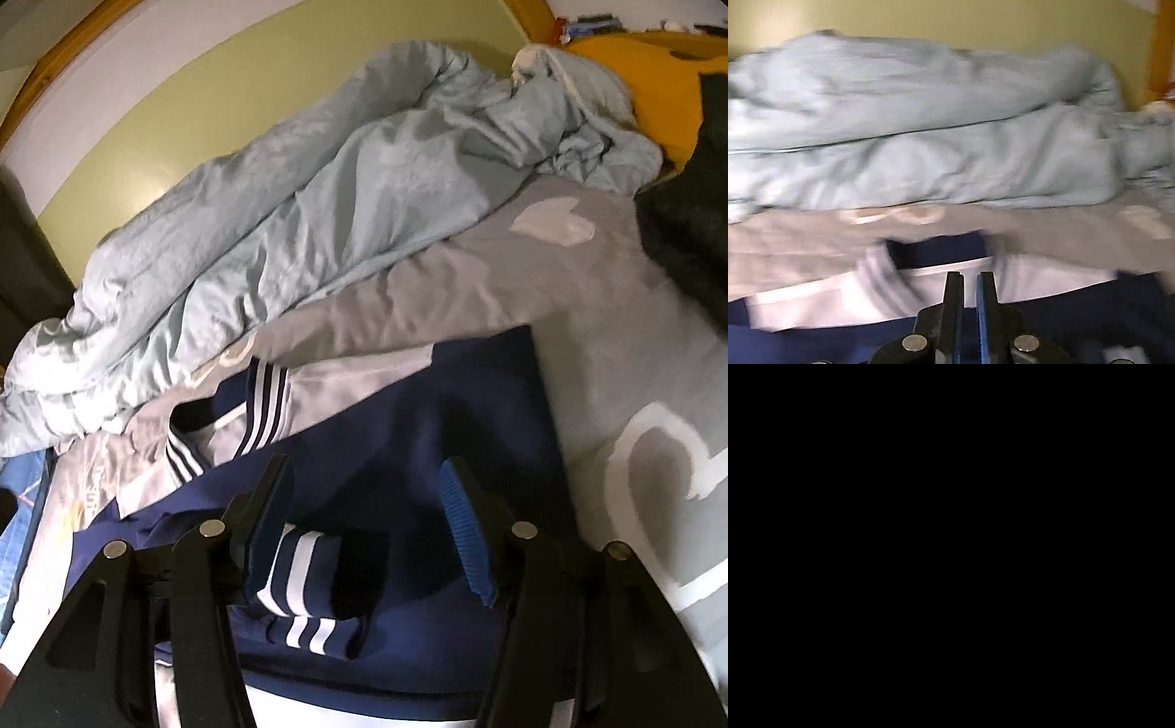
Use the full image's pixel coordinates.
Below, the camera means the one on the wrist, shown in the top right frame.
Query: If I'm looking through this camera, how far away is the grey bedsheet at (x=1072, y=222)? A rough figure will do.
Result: 51 cm
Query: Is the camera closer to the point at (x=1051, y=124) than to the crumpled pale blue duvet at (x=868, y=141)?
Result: no
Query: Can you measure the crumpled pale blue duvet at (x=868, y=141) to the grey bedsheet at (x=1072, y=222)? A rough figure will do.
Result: 37 cm
